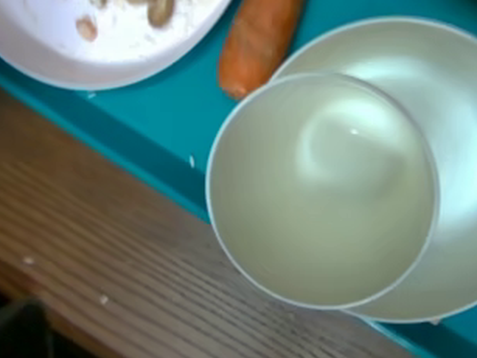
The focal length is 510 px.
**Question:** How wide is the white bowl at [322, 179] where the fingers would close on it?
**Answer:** Just about 7.6 centimetres.

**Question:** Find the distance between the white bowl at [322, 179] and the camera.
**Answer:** Depth: 18.8 centimetres.

